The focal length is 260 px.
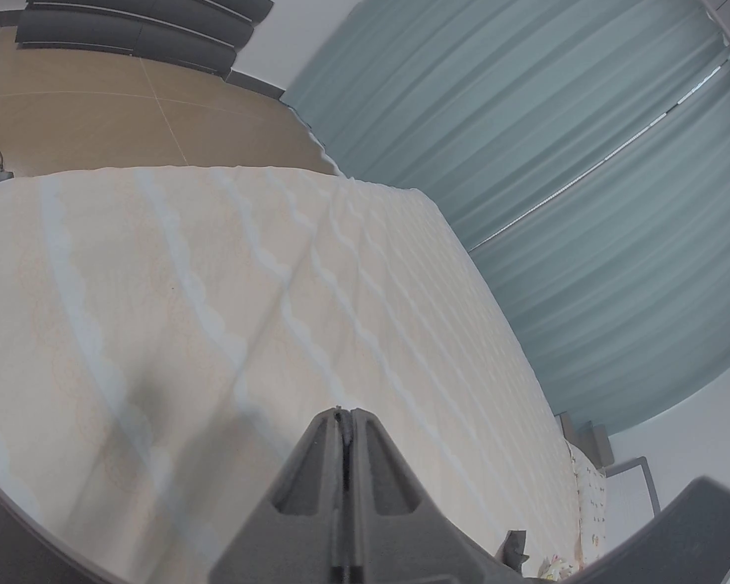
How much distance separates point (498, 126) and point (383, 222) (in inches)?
47.21

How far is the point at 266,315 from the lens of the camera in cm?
19.9

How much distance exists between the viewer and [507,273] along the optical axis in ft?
4.430

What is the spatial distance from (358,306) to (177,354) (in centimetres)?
20.4

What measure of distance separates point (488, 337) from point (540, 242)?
87.3 cm

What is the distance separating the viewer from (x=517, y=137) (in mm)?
1121

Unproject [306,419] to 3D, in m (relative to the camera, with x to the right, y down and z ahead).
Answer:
(-0.044, 0.099, 0.185)

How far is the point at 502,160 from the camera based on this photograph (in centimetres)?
119.5

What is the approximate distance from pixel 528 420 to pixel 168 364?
89.7 centimetres

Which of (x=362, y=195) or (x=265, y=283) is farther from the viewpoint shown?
(x=362, y=195)

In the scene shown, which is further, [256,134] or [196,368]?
[256,134]

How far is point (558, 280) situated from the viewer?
4.037 ft

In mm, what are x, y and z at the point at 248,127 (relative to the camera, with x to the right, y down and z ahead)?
(-625, -897, 1166)

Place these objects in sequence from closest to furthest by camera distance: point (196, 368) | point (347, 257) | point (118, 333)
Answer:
point (118, 333) < point (196, 368) < point (347, 257)

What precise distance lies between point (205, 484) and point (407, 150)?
165.2cm

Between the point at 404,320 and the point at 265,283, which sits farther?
the point at 404,320

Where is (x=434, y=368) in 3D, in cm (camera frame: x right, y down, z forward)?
(10.4, 11.3, 37.3)

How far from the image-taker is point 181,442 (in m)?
0.113

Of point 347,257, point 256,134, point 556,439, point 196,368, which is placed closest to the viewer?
point 196,368

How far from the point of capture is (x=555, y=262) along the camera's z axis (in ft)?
3.977

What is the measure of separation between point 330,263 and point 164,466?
9.87 inches

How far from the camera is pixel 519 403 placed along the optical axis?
25.97 inches

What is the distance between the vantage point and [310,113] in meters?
1.617
